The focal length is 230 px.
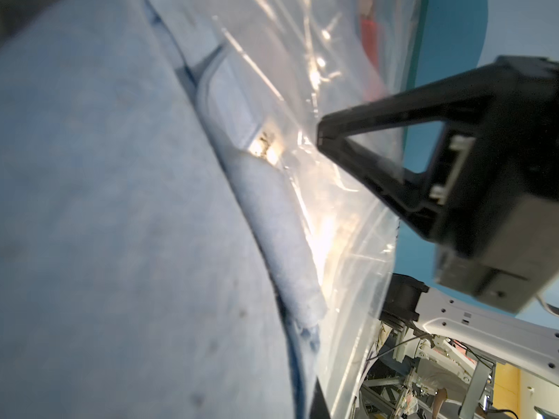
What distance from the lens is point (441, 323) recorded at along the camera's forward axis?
1.104 ft

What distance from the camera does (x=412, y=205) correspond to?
10.6cm

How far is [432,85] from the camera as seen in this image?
0.296 ft

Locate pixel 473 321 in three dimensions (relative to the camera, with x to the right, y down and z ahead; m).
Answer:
(0.276, 0.148, 0.314)

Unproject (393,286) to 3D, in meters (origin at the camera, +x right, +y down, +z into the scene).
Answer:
(0.203, 0.129, 0.402)

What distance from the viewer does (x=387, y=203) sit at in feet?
0.380

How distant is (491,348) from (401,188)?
0.340 meters

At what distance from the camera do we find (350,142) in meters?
0.123

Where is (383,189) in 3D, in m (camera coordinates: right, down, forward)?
(0.053, -0.009, 0.115)

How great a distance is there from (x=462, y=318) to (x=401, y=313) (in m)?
0.084

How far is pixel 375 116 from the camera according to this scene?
0.105 m

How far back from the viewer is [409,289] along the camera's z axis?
387 millimetres

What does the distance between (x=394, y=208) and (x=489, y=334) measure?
33.3 cm

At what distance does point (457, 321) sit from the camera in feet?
1.058

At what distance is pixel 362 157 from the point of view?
0.120 meters
